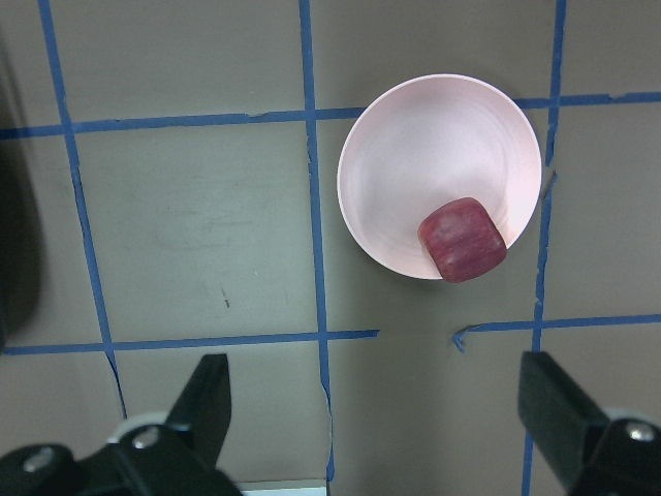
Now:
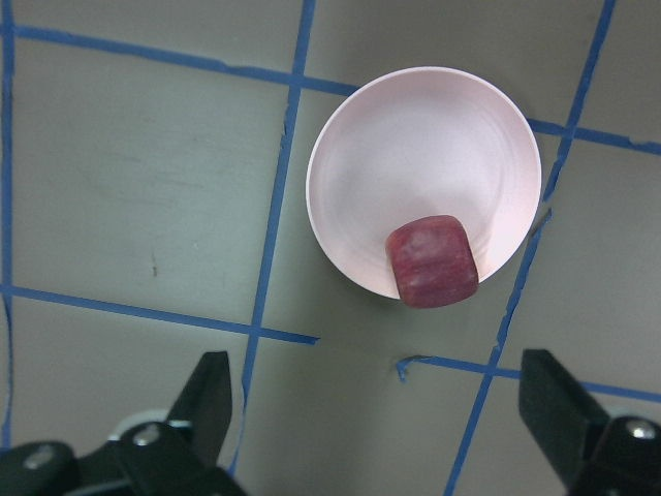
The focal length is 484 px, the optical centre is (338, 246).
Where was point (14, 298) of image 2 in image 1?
[116, 352]
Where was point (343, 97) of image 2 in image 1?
[353, 119]
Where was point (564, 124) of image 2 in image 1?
[548, 96]
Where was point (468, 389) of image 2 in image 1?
[522, 346]
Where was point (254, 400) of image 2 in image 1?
[334, 397]
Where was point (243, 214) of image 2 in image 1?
[290, 237]
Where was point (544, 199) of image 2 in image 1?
[547, 165]
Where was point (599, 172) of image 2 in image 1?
[590, 128]
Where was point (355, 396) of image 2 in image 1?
[422, 374]
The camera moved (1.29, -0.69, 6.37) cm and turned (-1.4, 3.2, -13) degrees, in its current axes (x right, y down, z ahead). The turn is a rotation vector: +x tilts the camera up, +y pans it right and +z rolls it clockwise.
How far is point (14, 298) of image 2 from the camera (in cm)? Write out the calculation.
Same point in image 1: (116, 352)
Lens distortion: small
Corrected for the turn = (116, 352) rotated by (1.4, -3.2, 13) degrees = (66, 286)
Disparity in x = 66 − 14 = 52 px
Pixels from centre = 66 − 338 = -272 px
Depth = (focal length × move right − pixels from centre × move ahead) / disparity = (484 × 1.29 − (-272) × 6.37) / 52 = (624.36 − (-1732.64)) / 52 = 2357 / 52 = 45.3 cm
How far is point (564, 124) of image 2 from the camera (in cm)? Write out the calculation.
Same point in image 1: (548, 96)
Lens distortion: small
Corrected for the turn = (548, 96) rotated by (1.4, -3.2, 13) degrees = (547, 134)
Disparity in x = 547 − 564 = -17 px
Pixels from centre = 547 − 338 = 209 px
Depth = (focal length × move right − pixels from centre × move ahead) / disparity = (484 × 1.29 − 209 × 6.37) / (-17) = (624.36 − 1331.33) / (-17) = -706.97 / (-17) = 41.6 cm
